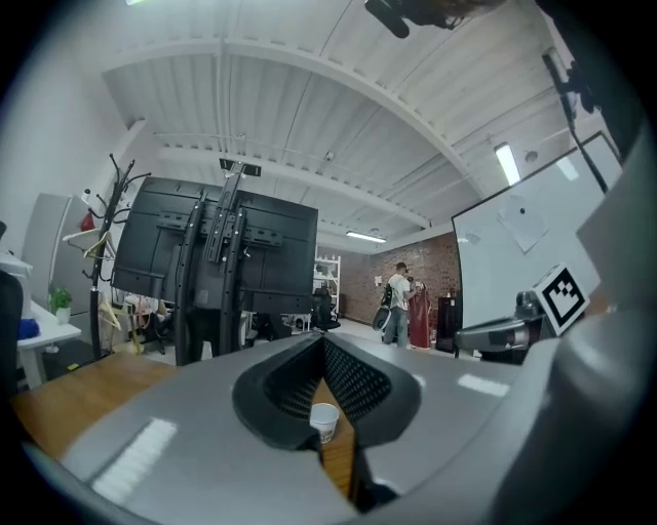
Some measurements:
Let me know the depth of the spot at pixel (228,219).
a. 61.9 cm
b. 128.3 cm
a
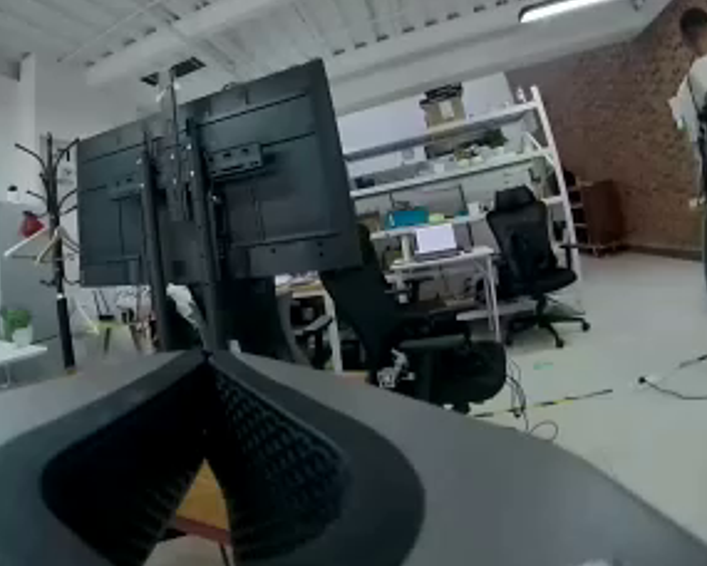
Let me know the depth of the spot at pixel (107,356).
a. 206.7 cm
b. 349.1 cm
a
